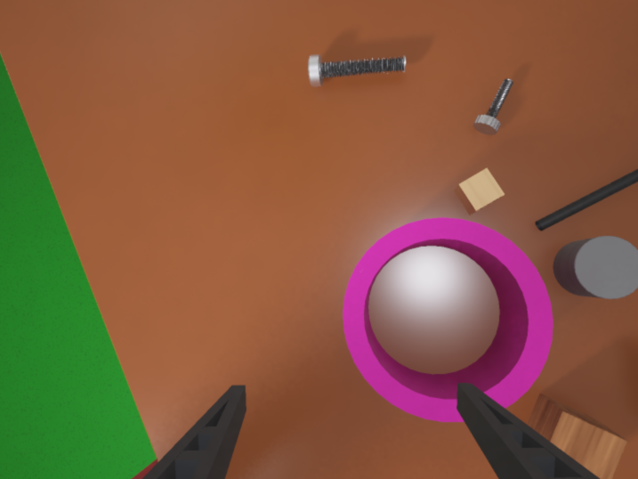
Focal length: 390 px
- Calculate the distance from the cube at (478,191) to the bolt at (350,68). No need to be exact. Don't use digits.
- eleven centimetres
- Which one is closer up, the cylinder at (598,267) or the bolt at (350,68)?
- the cylinder
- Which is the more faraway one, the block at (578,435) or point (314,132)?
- point (314,132)
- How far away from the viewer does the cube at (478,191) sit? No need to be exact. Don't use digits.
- twenty-two centimetres
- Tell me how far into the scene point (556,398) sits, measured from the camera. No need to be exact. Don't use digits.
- twenty-two centimetres
